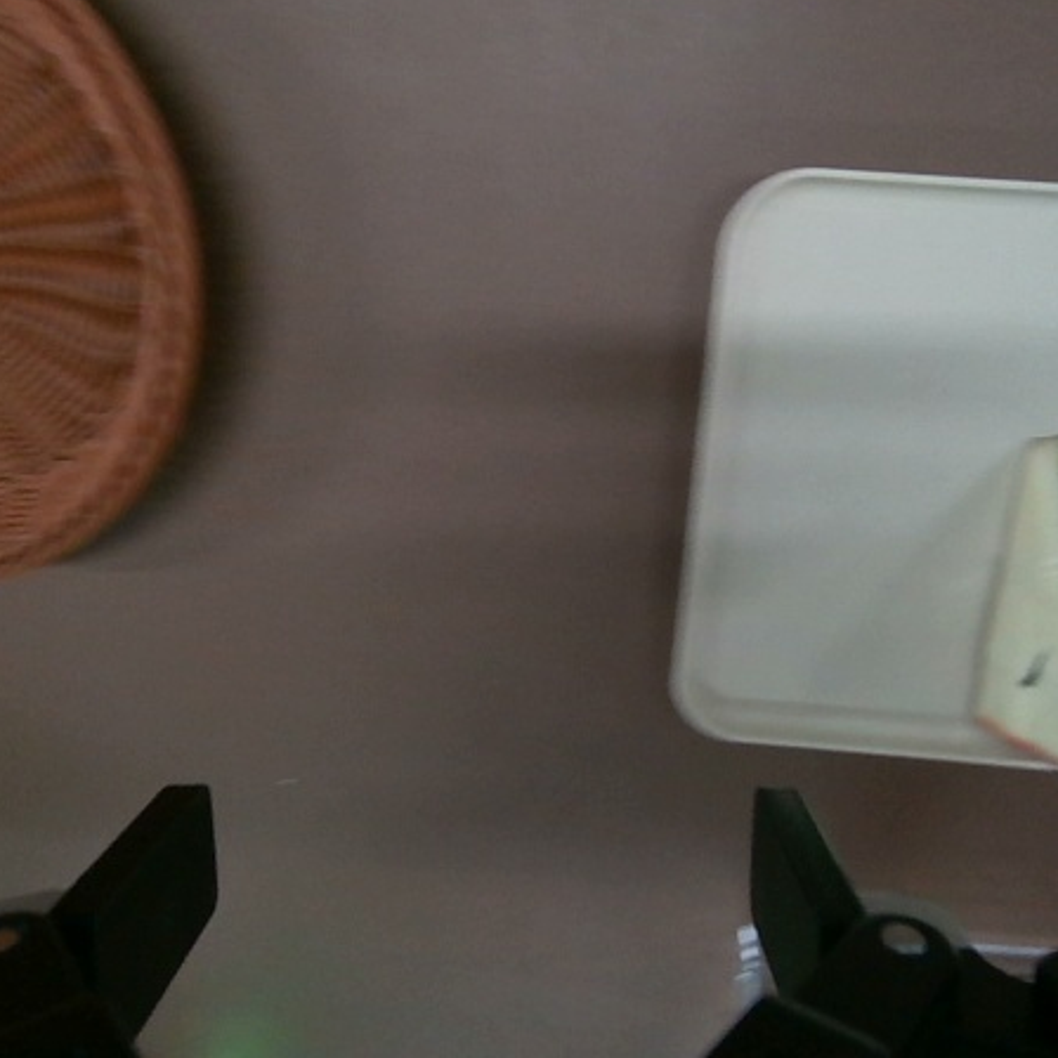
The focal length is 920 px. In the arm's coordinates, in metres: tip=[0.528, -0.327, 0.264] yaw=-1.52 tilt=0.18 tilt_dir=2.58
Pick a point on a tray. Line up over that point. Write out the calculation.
Tray: pixel (860, 327)
Going straight down, the gripper lands at: (588, 437)
Offset right in the image ≈ 0.116 m
Offset up in the image ≈ 0.050 m
Image right, in the arm's axes = (cos(yaw), sin(yaw)) = (cos(-1.52), sin(-1.52)) = (0.051, -0.999)
Image up, in the arm's axes = (-sin(yaw), cos(yaw)) = (0.999, 0.051)
Move = offset right × image right + offset up × image up = 0.116 × (0.051, -0.999) + 0.050 × (0.999, 0.051) = (0.056, -0.113) m
Target = tip + move = (0.528, -0.327) + (0.056, -0.113) = (0.584, -0.440) m
Length of the move = √(0.056² + (-0.113)²) = 0.126 m
Lined up before moving (within 0.02 m)? 0.126 ≥ 0.02, so no
